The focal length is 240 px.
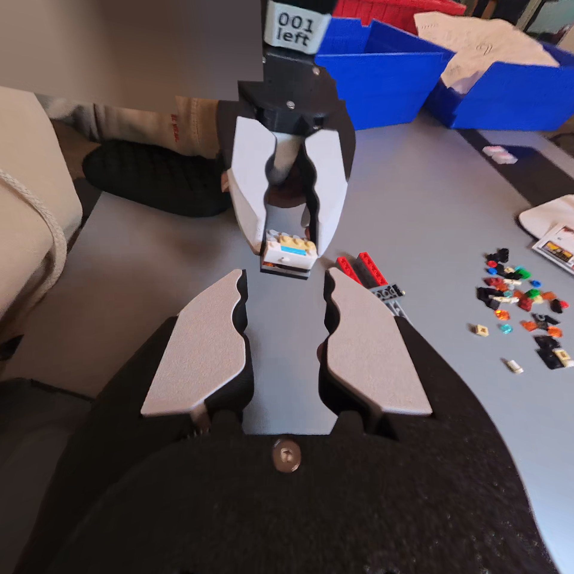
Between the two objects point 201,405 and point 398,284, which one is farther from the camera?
point 398,284

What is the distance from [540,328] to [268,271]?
260mm

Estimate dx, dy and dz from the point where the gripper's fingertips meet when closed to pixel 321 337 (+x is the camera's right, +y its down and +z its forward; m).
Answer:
(0.028, 0.049, 0.053)

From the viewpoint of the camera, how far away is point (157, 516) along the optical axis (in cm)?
4.2

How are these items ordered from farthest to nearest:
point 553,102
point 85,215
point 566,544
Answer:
point 553,102, point 85,215, point 566,544

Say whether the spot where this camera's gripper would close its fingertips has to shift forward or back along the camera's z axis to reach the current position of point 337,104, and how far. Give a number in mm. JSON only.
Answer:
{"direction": "forward", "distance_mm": 32}

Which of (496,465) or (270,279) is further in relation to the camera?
(270,279)

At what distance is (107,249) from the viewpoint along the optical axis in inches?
8.83

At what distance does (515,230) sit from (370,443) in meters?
0.386

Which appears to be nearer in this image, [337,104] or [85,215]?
[337,104]

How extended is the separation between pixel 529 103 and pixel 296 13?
561mm

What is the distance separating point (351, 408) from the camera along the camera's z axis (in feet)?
0.224

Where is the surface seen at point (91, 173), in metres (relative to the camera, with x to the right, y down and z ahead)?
(-0.212, -0.123, 0.261)

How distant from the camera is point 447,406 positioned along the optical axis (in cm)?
6.2

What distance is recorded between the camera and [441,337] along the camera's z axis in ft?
0.683

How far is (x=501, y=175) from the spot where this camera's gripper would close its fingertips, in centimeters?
45.1

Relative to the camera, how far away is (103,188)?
26.4 cm

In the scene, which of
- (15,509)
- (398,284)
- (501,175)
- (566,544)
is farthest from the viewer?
(501,175)

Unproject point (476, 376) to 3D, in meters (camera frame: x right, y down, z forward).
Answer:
(0.150, 0.071, 0.191)

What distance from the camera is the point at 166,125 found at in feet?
0.863

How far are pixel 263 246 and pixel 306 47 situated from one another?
149 mm

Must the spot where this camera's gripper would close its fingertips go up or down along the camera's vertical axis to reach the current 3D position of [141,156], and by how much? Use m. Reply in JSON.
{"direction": "up", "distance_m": 0.144}

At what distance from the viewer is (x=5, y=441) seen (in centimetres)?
13.1

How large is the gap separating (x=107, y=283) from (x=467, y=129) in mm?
651

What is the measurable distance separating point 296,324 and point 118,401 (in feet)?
0.484

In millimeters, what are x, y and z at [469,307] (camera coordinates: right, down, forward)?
(174, 20, 229)

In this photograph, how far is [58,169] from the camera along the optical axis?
0.197 metres
